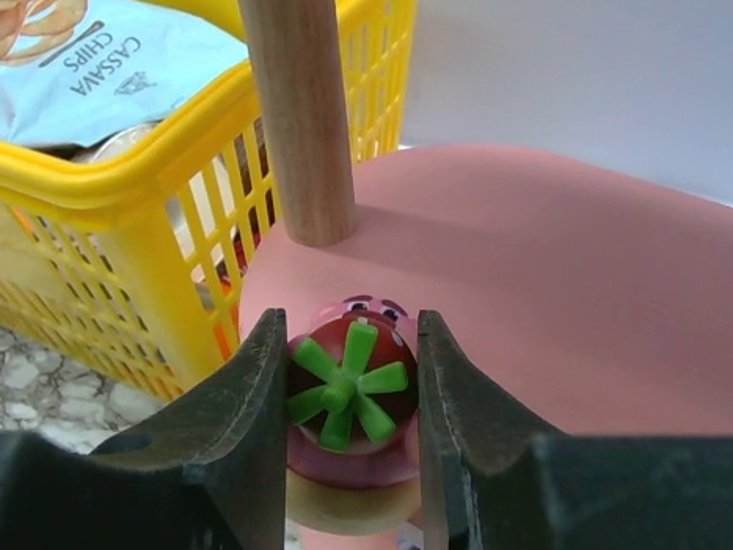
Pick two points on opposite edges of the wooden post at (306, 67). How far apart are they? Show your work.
True size ≈ 2.8 cm
Edges: (254, 77), (341, 61)
Size in the image = √((341 − 254)² + (77 − 61)²) = 88 px
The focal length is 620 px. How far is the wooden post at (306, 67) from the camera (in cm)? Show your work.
Depth = focal length × true size ÷ size in the image = 620 × 2.8 ÷ 88 = 19.7 cm
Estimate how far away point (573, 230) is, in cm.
24.7
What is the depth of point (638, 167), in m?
0.56
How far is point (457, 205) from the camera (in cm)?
26.0
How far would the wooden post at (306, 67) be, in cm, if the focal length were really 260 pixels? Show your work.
Depth = focal length × true size ÷ size in the image = 260 × 2.8 ÷ 88 = 8.3 cm
